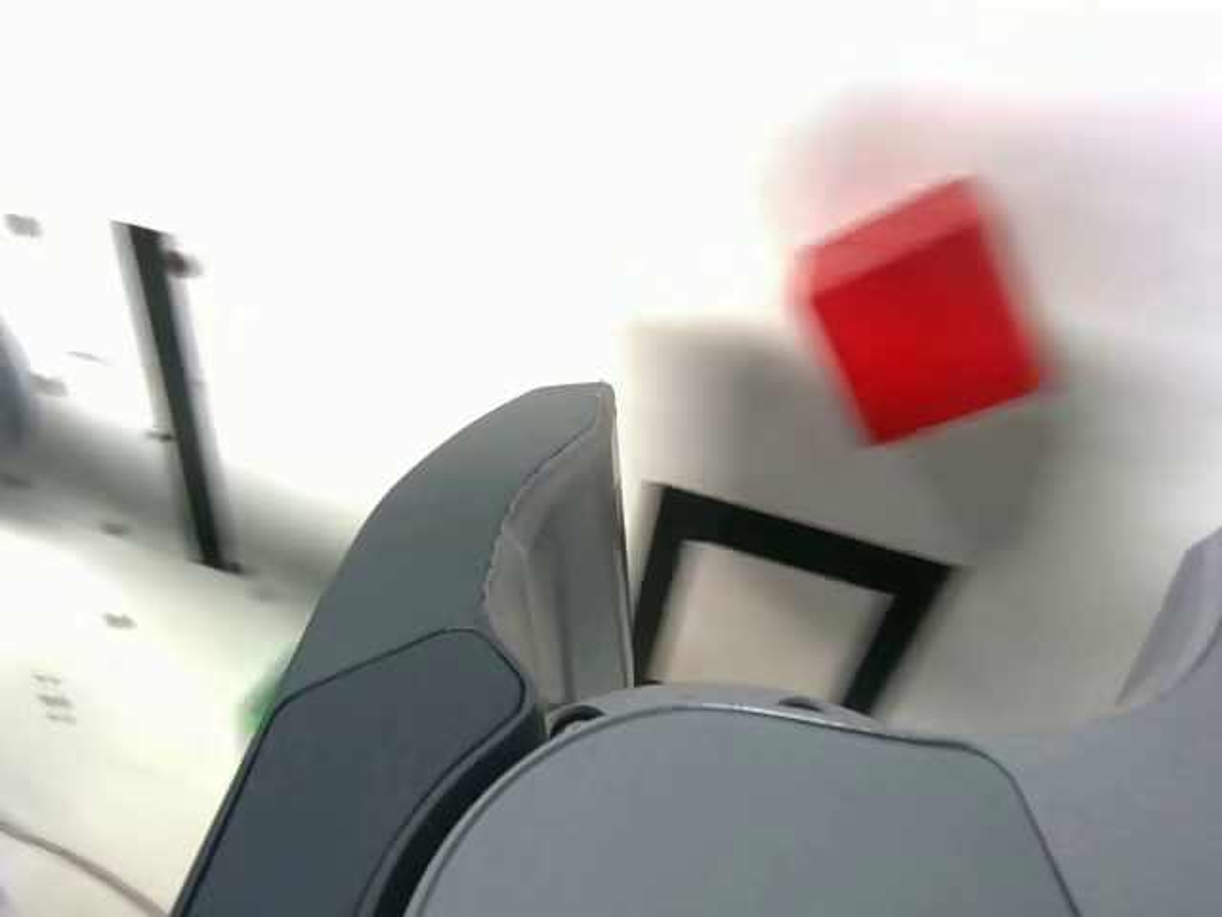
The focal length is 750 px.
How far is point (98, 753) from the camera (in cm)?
44.6
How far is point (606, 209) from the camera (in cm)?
19.8
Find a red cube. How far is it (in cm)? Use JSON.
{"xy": [913, 314], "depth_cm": 15.6}
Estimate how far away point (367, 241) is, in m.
0.222
